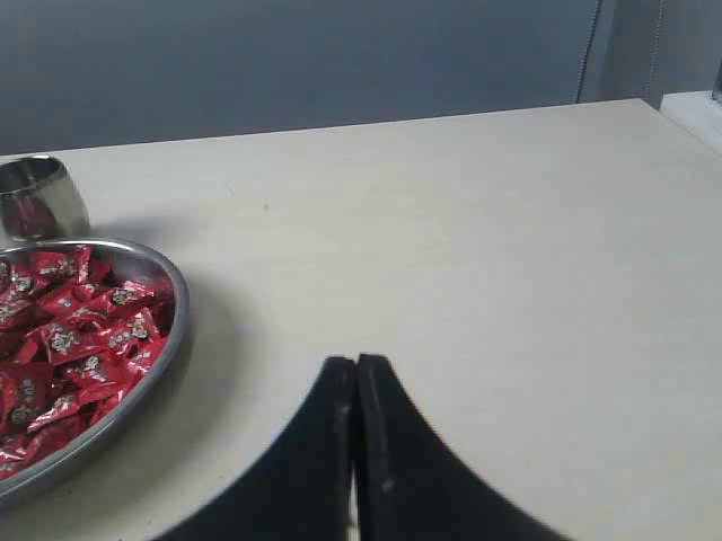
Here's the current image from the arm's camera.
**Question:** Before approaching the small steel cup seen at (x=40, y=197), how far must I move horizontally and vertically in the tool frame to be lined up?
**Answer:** 24.1 centimetres to the left, then 4.3 centimetres down.

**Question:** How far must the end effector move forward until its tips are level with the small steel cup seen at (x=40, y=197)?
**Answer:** 31.9 centimetres.

